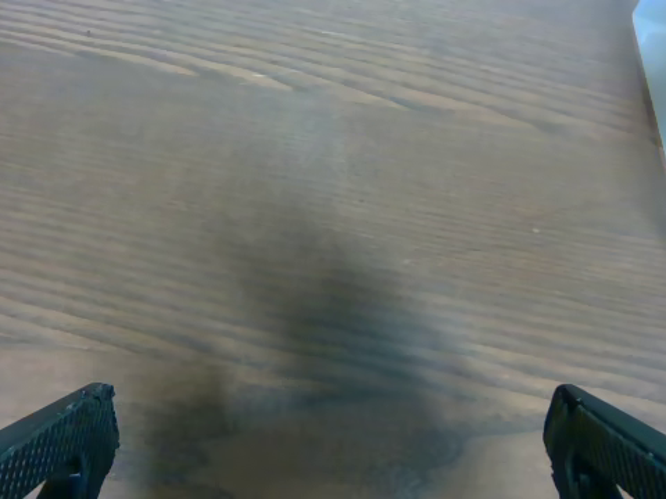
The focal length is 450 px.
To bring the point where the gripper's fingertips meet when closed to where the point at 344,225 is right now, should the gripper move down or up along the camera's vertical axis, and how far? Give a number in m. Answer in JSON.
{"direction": "up", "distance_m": 0.047}

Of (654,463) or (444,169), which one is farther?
(444,169)

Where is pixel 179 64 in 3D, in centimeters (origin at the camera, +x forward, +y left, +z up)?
(28.7, 9.9, 11.9)

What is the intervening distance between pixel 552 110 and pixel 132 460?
1.048ft

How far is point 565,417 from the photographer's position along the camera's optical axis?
0.281ft

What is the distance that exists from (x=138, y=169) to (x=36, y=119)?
0.229 feet

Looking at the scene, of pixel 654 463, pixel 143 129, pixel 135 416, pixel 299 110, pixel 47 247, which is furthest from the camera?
pixel 299 110

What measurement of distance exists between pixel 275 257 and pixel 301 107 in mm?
109

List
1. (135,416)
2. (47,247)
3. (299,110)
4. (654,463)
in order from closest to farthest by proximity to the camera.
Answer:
(654,463)
(135,416)
(47,247)
(299,110)

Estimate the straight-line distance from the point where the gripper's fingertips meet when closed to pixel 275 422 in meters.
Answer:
0.096

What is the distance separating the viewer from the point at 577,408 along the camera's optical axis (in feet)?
0.271

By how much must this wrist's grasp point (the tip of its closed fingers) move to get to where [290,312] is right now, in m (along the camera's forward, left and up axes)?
(0.112, 0.017, 0.005)

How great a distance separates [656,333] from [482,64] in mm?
210

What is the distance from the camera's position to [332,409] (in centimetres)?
18.7

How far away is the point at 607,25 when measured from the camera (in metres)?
0.377

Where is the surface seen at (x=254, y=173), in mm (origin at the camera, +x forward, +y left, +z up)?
(247, 43, 42)

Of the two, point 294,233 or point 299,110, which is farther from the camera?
point 299,110

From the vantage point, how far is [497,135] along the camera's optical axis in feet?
0.947

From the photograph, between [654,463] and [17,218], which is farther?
[17,218]

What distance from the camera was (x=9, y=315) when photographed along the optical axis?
0.189 meters

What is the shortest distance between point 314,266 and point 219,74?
15.1 cm

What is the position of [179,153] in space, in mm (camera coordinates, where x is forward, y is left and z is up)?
(248, 85, 53)

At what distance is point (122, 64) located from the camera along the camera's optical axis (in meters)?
0.280

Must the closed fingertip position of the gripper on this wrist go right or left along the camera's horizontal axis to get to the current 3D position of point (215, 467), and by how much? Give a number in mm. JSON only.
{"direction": "left", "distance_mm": 42}

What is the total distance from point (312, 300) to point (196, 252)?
6.1 cm

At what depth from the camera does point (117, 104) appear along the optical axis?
0.262 metres

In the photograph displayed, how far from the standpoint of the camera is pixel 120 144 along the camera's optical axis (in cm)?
24.6
